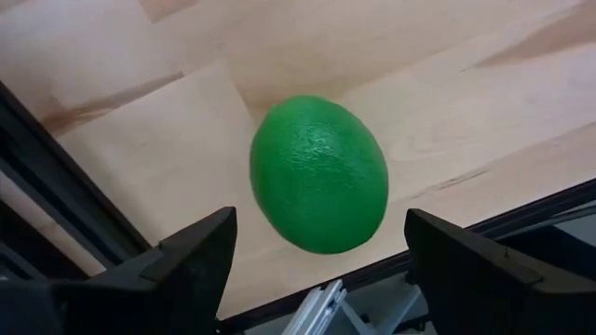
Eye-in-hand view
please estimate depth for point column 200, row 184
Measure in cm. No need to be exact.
Approximately 20 cm
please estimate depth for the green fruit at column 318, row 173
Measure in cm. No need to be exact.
Approximately 13 cm
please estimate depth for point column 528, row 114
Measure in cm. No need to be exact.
Approximately 20 cm
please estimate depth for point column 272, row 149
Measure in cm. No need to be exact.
Approximately 14 cm
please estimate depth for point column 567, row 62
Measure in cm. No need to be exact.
Approximately 19 cm
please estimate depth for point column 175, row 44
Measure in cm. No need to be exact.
Approximately 15 cm
